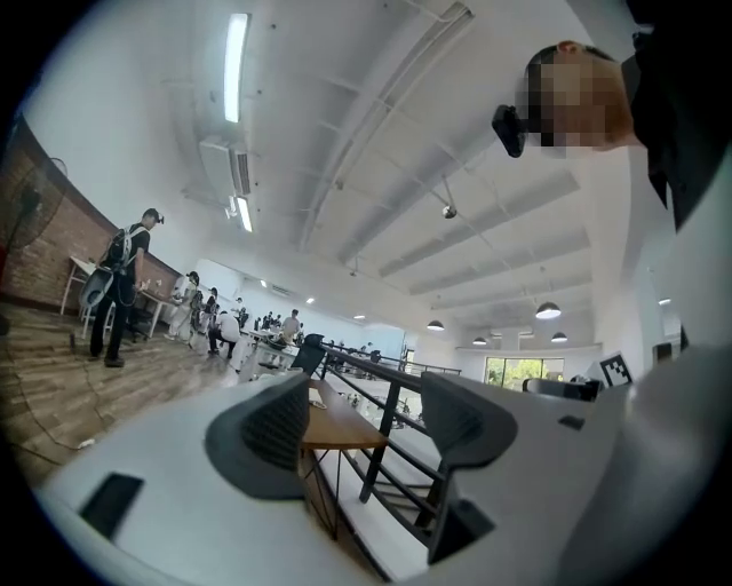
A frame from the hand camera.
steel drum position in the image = not in this picture
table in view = yes
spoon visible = no
